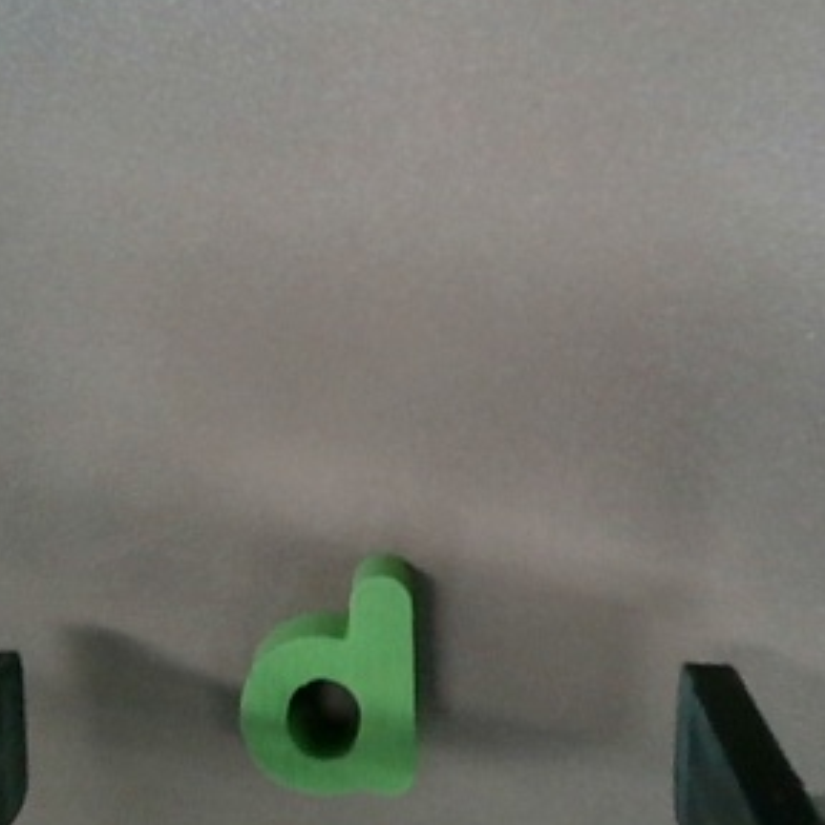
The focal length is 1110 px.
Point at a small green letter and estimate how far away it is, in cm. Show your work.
Location: (333, 683)
Opposite edges: (250, 674), (413, 674)
Size in the image = 413 - 250 = 163 px
Real size ≈ 2.2 cm
Depth = focal length × real size / size in the image = 1110 × 2.2 / 163 = 15.0 cm
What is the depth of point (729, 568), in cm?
15.2
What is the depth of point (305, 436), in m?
0.15
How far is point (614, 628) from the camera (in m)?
0.15
